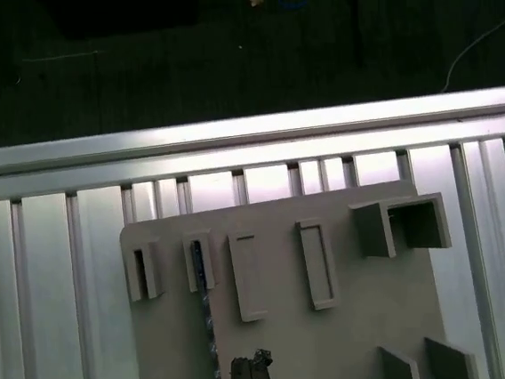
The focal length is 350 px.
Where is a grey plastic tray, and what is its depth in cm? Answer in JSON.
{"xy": [321, 280], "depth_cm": 22.8}
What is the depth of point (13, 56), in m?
1.054
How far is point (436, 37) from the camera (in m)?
1.092
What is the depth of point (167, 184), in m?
0.247
